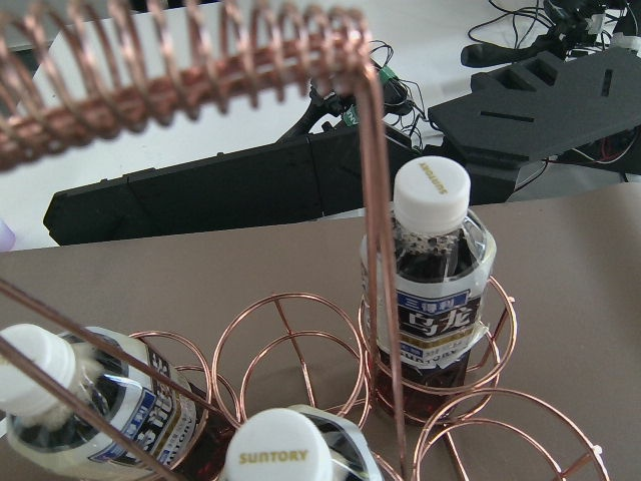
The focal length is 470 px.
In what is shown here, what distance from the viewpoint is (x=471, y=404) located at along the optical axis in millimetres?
337

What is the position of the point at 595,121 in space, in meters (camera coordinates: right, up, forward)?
(0.267, 0.118, 0.453)

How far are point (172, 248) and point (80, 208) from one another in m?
0.10

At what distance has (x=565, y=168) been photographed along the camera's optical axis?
0.58 m

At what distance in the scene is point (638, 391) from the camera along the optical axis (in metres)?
0.33

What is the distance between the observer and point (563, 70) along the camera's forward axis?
0.52 m

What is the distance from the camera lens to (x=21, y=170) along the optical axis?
2.332 ft

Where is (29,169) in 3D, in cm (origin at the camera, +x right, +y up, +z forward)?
(-44.5, 11.2, 70.9)

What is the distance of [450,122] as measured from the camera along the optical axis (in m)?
0.49

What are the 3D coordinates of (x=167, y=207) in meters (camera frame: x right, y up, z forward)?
(-0.159, 0.036, 0.482)

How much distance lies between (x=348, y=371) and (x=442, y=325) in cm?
16.4

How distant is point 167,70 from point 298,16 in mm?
23

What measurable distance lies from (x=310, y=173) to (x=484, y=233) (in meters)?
0.30

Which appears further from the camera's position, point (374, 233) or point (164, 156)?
point (164, 156)

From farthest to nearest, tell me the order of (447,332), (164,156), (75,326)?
(164,156) → (447,332) → (75,326)

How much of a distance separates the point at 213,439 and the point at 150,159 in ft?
1.70

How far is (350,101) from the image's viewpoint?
575 millimetres

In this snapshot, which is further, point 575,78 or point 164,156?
point 164,156

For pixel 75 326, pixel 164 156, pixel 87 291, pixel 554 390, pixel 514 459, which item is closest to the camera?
pixel 75 326

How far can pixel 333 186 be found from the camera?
20.04 inches

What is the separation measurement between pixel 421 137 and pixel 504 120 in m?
0.15

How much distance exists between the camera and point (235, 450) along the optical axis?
0.14 meters

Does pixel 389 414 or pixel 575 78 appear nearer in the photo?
pixel 389 414
